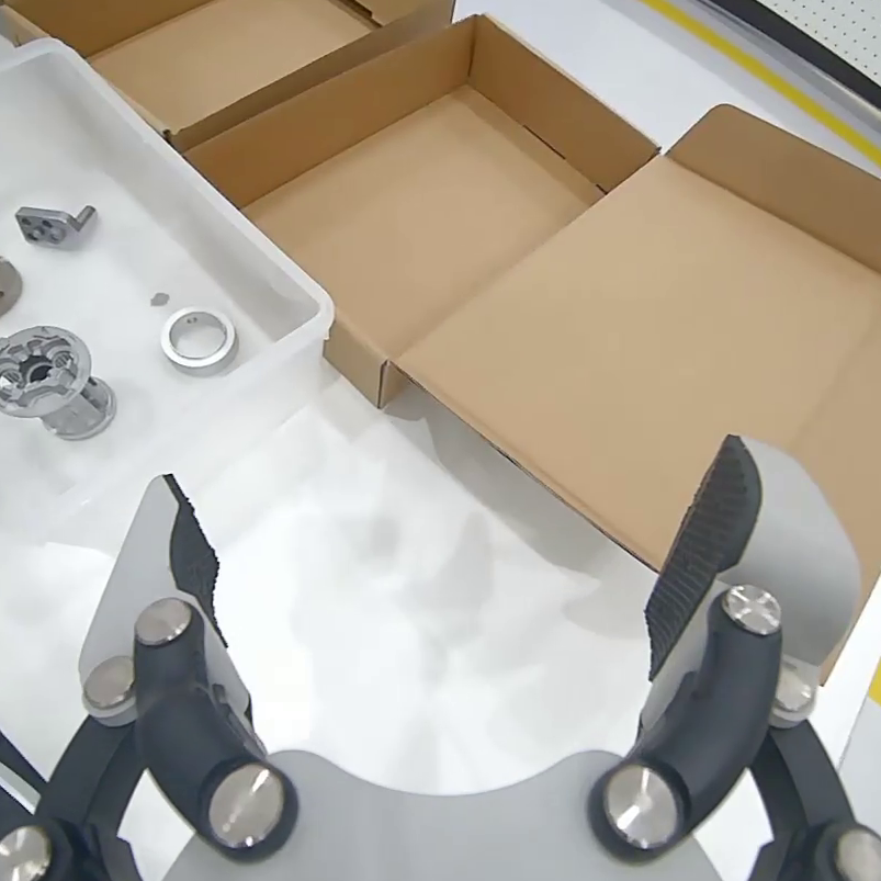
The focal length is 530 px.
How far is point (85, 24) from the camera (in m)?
0.442
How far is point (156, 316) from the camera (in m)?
0.368
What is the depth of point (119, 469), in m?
0.245
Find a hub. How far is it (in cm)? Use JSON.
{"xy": [41, 377], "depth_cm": 29.4}
